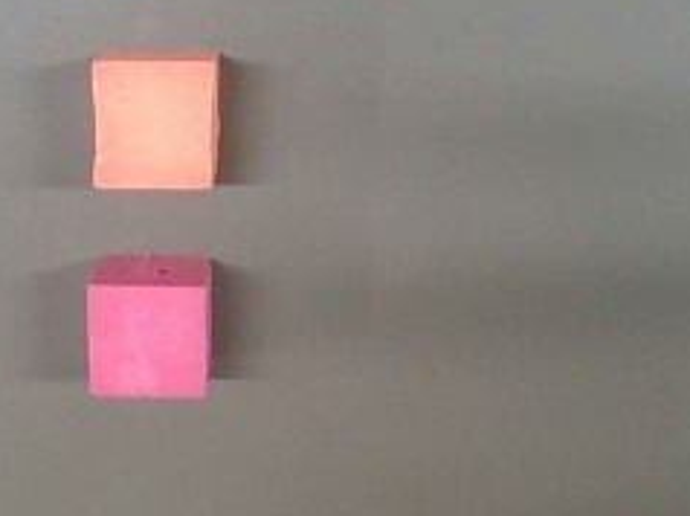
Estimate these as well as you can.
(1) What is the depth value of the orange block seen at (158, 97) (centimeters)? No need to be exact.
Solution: Depth: 54 cm.
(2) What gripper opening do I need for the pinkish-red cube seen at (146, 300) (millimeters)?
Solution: I'd put it at 61 mm.
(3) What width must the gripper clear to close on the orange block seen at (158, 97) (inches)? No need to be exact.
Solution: I'd say 2 in.
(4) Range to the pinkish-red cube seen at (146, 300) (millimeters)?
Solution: Maybe 564 mm.
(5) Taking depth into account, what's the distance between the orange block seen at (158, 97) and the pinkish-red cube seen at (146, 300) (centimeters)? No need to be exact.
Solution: approx 10 cm
